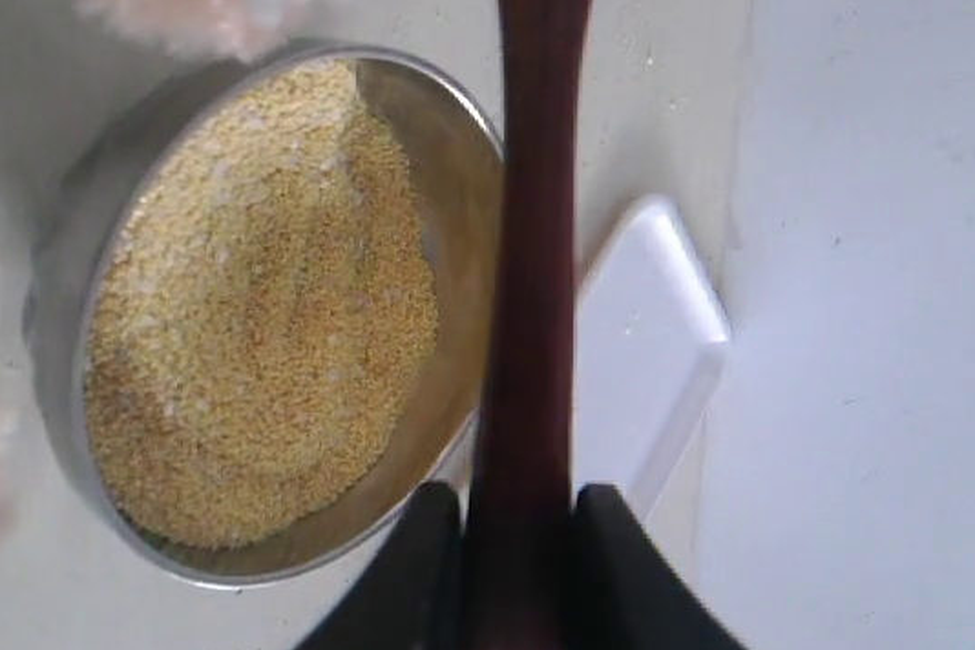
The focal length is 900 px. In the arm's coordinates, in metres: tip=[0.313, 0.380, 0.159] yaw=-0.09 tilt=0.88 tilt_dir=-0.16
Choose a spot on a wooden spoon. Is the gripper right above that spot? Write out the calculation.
Wooden spoon: pixel (534, 258)
Going straight down, the gripper lands at: (61, 304)
Error right in the picture: about 0.002 m
Error up in the picture: about 0.041 m
Picture right, in the arm's axes = (cos(yaw), sin(yaw)) = (cos(-0.09), sin(-0.09)) = (0.996, -0.090)
Picture up, in the arm's axes = (-sin(yaw), cos(yaw)) = (0.090, 0.996)
Move = error right * picture right + error up * picture up = 0.002 * (0.996, -0.090) + 0.041 * (0.090, 0.996) = (0.006, 0.041) m
Target = tip + move = (0.313, 0.380) + (0.006, 0.041) = (0.319, 0.421) m
Length of the move = sqrt(0.006^2 + 0.041^2) = 0.041 m
Lined up (within 0.02 m)? 0.041 >= 0.02, so no
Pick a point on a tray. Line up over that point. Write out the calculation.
Tray: pixel (649, 340)
Going straight down, the gripper lands at: (61, 304)
Error right in the picture: about 0.323 m
Error up in the picture: about -0.135 m
Picture right, in the arm's axes = (cos(yaw), sin(yaw)) = (cos(-0.09), sin(-0.09)) = (0.996, -0.090)
Picture up, in the arm's axes = (-sin(yaw), cos(yaw)) = (0.090, 0.996)
Move = error right * picture right + error up * picture up = 0.323 * (0.996, -0.090) + (-0.135) * (0.090, 0.996) = (0.310, -0.164) m
Target = tip + move = (0.313, 0.380) + (0.310, -0.164) = (0.623, 0.216) m
Length of the move = sqrt(0.310^2 + (-0.164)^2) = 0.351 m
Lined up already (within 0.02 m)? 0.351 >= 0.02, so no
